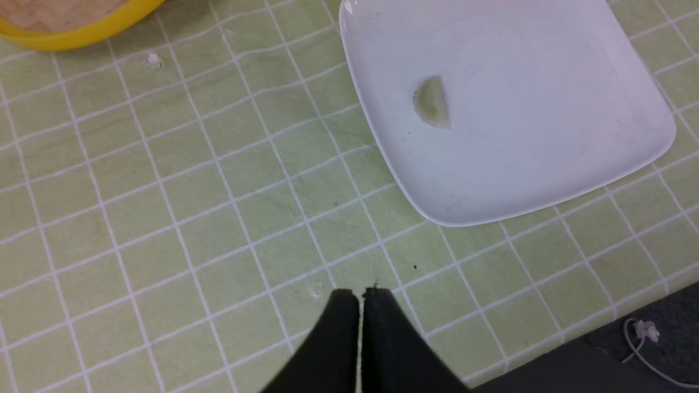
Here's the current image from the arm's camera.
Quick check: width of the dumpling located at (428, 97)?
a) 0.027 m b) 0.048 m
a) 0.027 m
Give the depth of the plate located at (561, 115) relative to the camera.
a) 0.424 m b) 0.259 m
a) 0.424 m
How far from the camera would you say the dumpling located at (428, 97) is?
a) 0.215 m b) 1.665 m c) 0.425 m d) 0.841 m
c) 0.425 m
